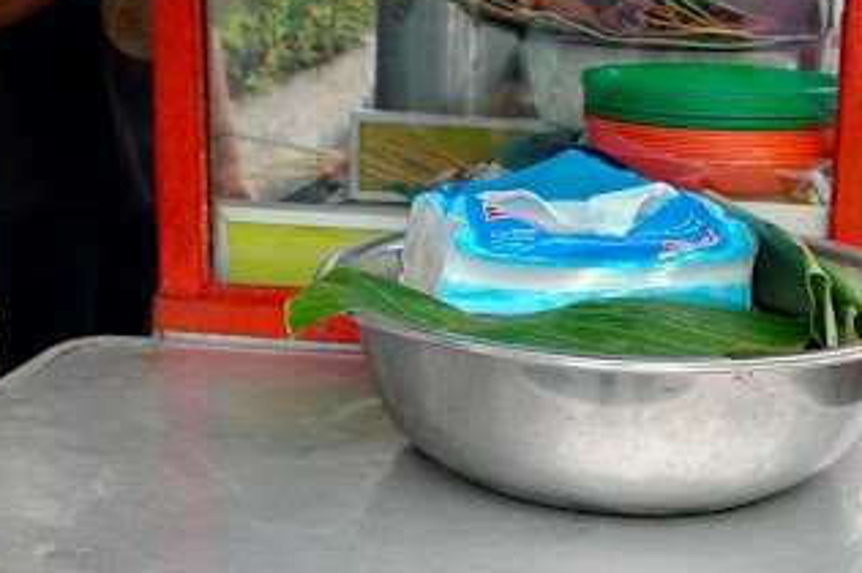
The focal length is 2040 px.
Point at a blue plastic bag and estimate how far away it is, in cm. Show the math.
Pixel: (574, 241)
Endpoints: (407, 236), (754, 246)
Size in pixels = sqrt((754 - 407)^2 + (246 - 236)^2) = 347 px
Real size: about 22.1 cm
Distance from the camera = focal length * real size / size in pixels = 2040 * 22.1 / 347 = 129.9 cm
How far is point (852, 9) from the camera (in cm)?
158.1
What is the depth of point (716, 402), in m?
1.201
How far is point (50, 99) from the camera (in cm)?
223.9
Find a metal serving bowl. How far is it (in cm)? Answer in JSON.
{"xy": [636, 405], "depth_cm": 120.0}
